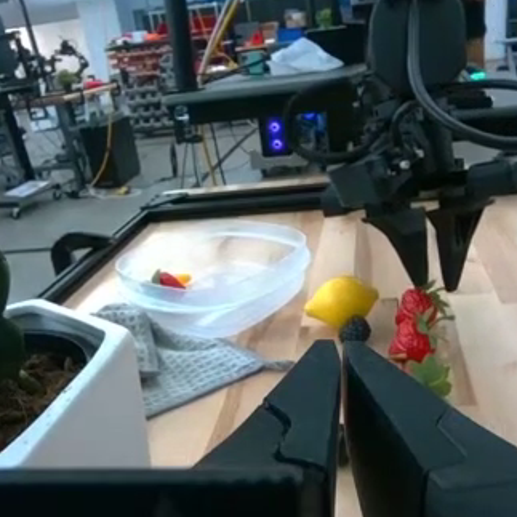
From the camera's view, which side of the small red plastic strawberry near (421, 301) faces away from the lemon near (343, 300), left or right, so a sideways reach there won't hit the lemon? right
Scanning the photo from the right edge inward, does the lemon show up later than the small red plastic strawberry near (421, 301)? yes
